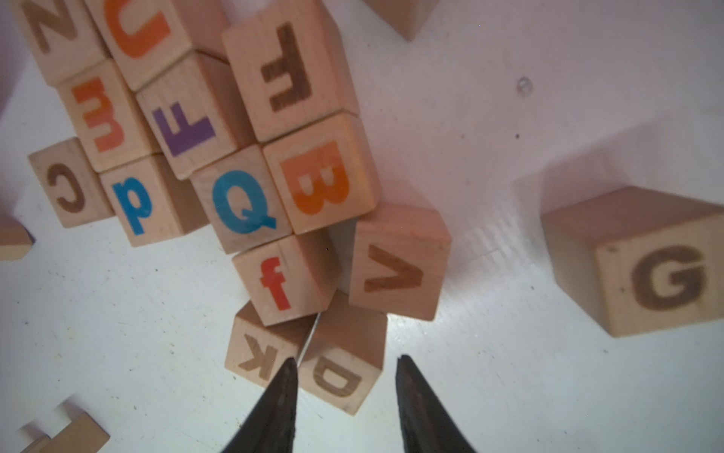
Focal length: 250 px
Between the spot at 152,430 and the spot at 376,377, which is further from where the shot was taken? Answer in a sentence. Between the spot at 376,377 and the spot at 152,430, the greater distance from the camera belongs to the spot at 152,430.
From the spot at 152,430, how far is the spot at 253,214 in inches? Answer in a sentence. The direct distance between the spot at 152,430 and the spot at 253,214 works out to 8.8 inches.
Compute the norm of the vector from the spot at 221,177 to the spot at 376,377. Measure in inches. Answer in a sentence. The straight-line distance between the spot at 221,177 and the spot at 376,377 is 3.4 inches.
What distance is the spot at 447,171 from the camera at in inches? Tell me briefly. The depth of the spot at 447,171 is 3.9 inches.
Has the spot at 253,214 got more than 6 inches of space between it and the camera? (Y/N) N
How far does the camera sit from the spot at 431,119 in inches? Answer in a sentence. The spot at 431,119 lies at roughly 3.8 inches from the camera.
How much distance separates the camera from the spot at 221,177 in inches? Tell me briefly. The depth of the spot at 221,177 is 3.4 inches.
